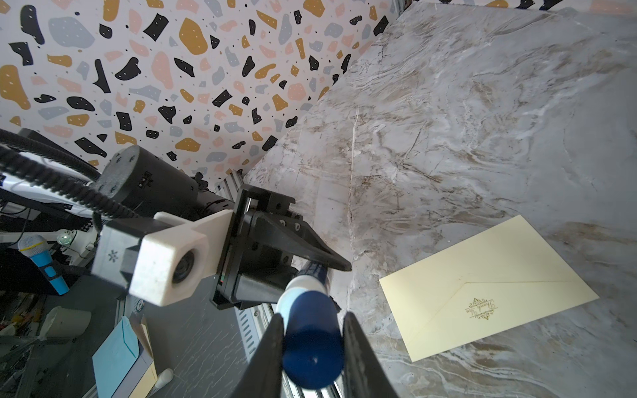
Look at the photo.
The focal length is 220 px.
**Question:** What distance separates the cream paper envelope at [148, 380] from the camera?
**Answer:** 500 millimeters.

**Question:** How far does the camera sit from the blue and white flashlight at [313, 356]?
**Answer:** 82 millimeters.

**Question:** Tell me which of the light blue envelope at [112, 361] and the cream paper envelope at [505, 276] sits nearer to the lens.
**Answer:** The cream paper envelope.

